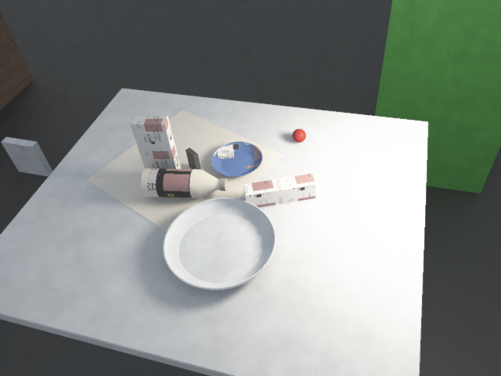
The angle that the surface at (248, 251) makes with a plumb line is 90°.
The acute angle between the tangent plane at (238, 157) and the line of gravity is 90°.
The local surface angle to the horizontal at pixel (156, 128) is 89°.
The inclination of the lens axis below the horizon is 46°.
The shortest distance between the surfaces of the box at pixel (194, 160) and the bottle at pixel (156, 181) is 1.3 in.
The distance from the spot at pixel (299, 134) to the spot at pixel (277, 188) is 8.5 in.
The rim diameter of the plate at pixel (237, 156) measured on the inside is 5.0 in.
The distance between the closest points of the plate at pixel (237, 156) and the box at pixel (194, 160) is 1.1 in.
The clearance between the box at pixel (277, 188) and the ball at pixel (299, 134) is 6.1 in.
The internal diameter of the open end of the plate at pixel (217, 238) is 9.2 in.
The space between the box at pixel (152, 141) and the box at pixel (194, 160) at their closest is 1.1 in.
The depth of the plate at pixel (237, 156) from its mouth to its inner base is 0.6 in.
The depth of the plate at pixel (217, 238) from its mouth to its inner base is 1.0 in.
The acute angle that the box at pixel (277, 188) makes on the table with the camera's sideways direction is 9°.
